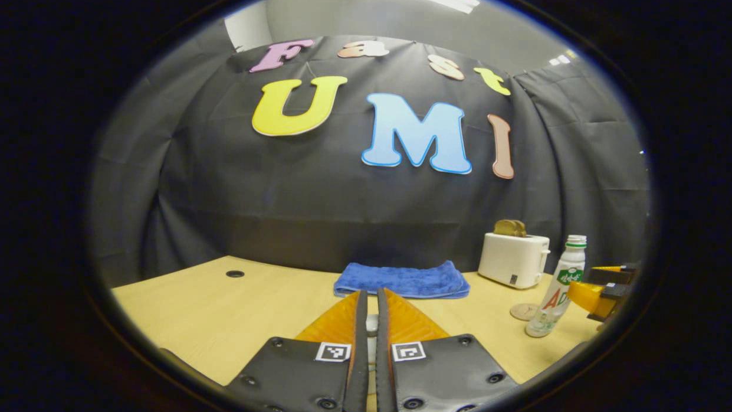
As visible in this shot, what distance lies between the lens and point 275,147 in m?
0.556

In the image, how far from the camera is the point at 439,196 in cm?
56.3

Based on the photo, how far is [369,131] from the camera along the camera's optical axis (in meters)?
0.571

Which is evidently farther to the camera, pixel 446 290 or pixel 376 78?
pixel 376 78

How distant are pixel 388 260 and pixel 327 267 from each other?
0.198m

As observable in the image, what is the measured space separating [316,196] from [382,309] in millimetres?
490

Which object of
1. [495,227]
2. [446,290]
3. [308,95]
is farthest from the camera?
[308,95]

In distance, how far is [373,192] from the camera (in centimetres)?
55.8

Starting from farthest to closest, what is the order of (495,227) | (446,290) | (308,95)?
(308,95) > (495,227) > (446,290)

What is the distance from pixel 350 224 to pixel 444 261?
1.131ft

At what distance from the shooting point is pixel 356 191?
0.557 meters

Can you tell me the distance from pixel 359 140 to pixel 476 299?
62.7 cm

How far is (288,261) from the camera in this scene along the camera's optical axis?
0.571 metres

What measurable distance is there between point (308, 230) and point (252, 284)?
254 mm

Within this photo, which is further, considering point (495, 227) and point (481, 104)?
point (481, 104)

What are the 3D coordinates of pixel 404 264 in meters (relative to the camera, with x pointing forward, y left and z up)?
(0.569, -0.123, -0.212)

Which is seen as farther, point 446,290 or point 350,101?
point 350,101

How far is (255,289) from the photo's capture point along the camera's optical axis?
0.369 meters

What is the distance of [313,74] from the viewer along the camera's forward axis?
593 millimetres

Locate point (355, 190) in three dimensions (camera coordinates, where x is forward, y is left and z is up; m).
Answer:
(0.557, 0.030, 0.051)

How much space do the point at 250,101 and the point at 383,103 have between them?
1.793ft

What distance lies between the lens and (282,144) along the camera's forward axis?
1.829ft

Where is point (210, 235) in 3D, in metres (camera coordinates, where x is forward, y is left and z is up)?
(0.537, 0.606, -0.125)
